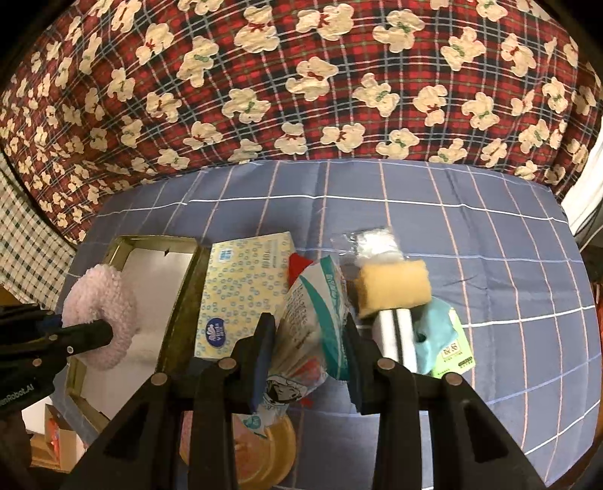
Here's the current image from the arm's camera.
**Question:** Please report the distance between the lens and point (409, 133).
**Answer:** It's 32.0 centimeters away.

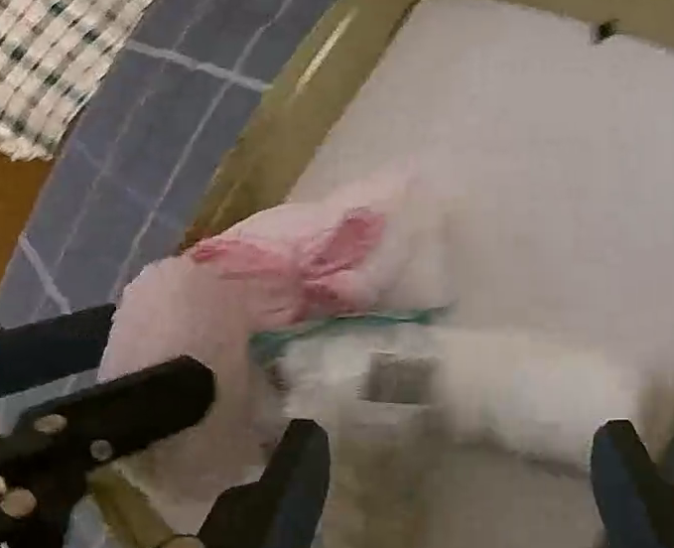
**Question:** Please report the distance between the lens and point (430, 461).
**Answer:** It's 20.1 centimeters away.

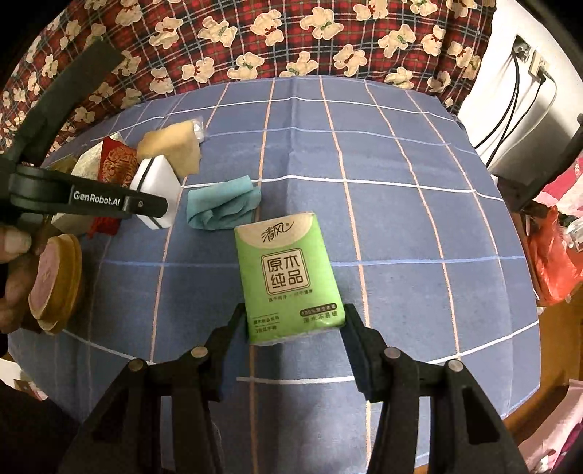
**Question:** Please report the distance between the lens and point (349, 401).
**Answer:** It's 13.6 centimeters away.

